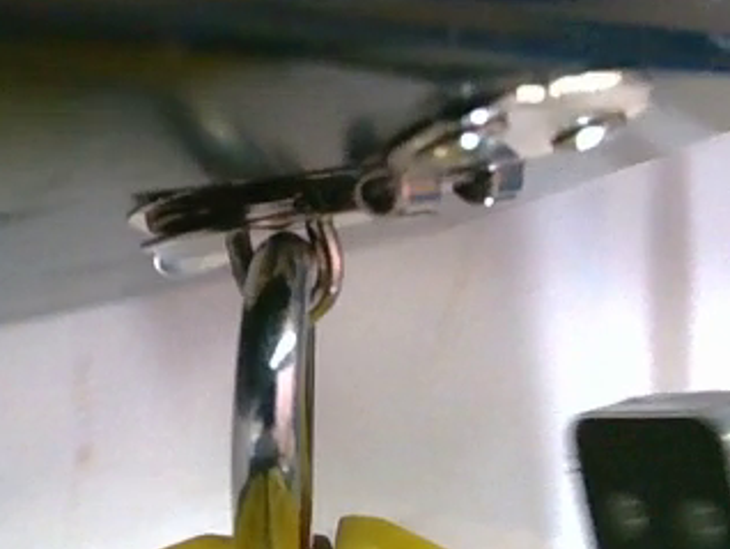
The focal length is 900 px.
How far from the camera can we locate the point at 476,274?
287mm

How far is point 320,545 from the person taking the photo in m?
0.086

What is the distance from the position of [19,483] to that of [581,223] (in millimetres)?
243

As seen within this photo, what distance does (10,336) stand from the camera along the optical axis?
0.516 feet

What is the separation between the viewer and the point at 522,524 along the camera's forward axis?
313 millimetres

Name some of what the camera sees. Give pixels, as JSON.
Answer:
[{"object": "box clasp", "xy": [464, 143]}]

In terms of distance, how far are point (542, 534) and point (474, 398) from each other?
0.227 feet

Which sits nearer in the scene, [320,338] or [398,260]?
[320,338]

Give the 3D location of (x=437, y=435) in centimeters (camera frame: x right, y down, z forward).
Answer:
(2.1, 4.7, 27.0)

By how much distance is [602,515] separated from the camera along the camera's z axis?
195 mm

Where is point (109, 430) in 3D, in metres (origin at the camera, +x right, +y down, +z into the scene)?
(-0.051, 0.031, 0.175)

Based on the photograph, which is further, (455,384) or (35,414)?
(455,384)

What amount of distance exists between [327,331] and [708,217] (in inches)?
11.74

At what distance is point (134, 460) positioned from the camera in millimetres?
180

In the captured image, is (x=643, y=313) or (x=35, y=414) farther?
(x=643, y=313)

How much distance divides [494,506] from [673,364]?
0.540ft

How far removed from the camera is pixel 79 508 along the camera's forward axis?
0.557 feet

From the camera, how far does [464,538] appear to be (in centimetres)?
28.3
